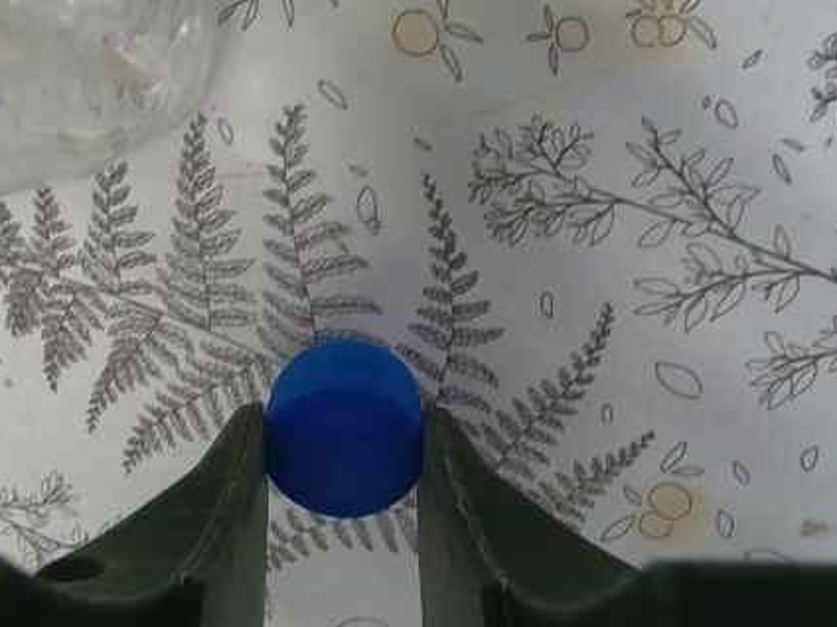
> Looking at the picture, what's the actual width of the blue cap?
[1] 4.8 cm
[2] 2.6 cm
2
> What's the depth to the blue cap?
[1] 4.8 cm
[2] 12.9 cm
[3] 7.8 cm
2
